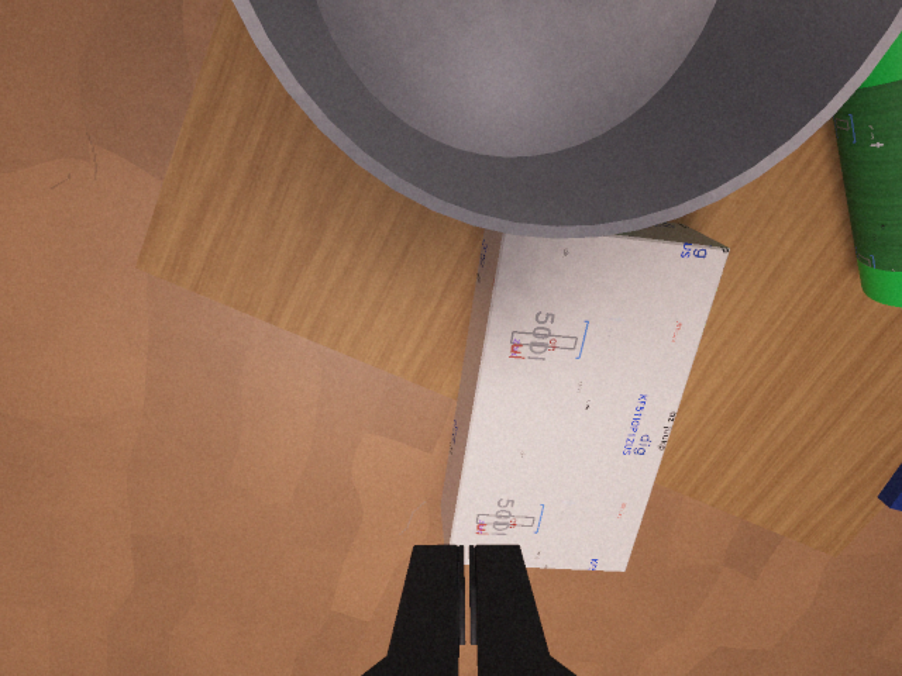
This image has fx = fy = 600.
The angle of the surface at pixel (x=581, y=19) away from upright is 90°.
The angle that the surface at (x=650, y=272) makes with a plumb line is 90°.
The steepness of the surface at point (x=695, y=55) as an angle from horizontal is 84°.
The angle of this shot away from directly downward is 24°.
